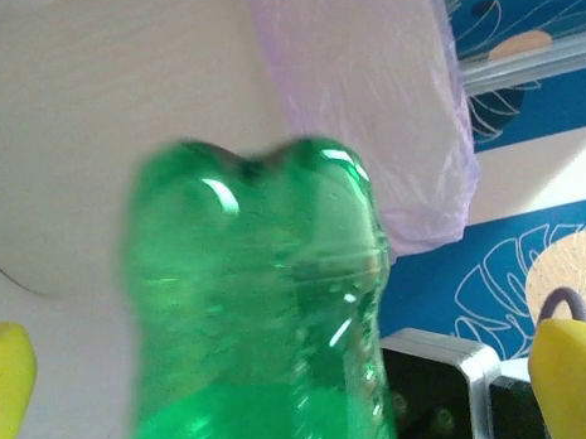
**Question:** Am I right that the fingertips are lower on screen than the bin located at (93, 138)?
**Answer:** yes

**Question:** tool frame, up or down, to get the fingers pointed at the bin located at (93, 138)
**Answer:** down

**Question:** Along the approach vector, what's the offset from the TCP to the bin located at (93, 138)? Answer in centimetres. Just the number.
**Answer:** 18.7

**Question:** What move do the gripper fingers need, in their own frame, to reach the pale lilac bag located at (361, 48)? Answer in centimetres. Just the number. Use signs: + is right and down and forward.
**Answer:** [4.1, -1.7, 17.3]

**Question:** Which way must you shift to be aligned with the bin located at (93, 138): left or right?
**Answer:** left

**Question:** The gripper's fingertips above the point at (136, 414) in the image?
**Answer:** yes

